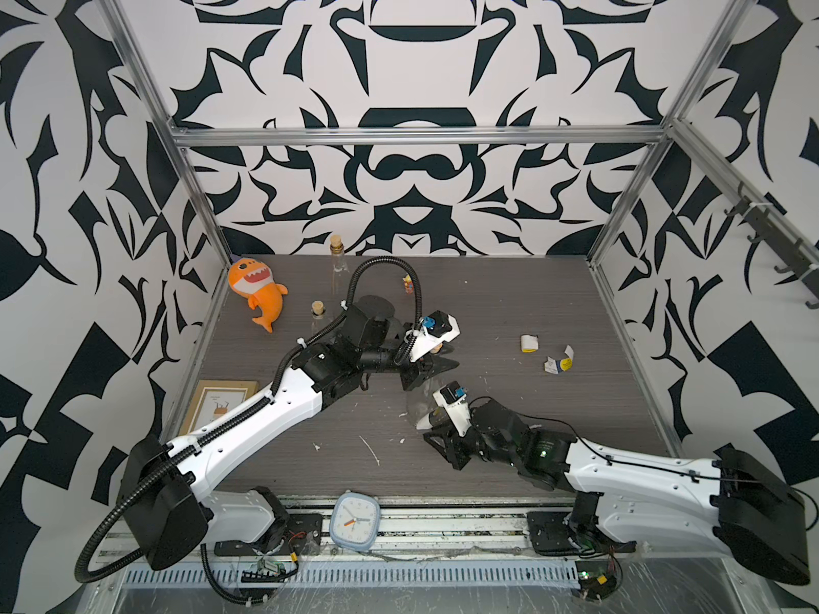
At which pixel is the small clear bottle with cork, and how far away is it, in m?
(318, 307), 0.765 m
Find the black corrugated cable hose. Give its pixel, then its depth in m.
(236, 418), 0.453 m
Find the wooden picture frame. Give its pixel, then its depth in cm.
(211, 397), 92.3 cm
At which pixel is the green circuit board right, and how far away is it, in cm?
(597, 579), 71.9 cm
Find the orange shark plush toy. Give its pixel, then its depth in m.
(262, 293), 1.061 m
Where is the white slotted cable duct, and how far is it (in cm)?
(504, 574), 72.1 cm
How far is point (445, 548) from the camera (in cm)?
74.3
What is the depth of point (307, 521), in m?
0.764
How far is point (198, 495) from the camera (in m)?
0.419
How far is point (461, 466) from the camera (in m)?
0.698
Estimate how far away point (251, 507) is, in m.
0.596
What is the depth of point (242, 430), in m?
0.455
